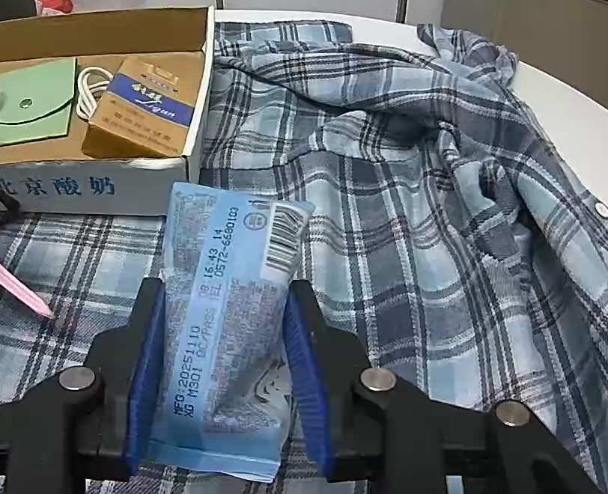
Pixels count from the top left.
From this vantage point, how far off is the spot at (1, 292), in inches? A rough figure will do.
7 in

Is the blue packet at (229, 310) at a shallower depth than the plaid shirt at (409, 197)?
Yes

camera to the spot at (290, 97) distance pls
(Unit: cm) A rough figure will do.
30 cm

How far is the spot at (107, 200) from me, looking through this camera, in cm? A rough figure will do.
21 cm

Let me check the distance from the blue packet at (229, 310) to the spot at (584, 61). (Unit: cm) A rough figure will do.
109 cm

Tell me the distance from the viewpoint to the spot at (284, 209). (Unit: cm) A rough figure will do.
12 cm

